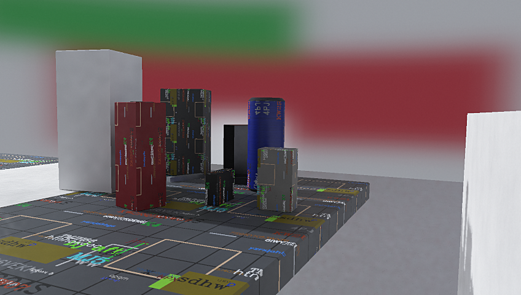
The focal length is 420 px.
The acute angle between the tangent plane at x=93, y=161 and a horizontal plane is 90°.
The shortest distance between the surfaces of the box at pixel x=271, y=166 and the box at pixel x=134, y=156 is 4.3 inches.
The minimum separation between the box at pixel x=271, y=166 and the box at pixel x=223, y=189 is 1.9 inches.
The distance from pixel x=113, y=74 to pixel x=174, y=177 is 7.7 inches.
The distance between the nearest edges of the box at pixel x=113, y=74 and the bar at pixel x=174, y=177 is 1.7 inches.
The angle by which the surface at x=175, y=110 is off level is 90°.
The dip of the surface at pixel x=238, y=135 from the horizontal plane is 90°.
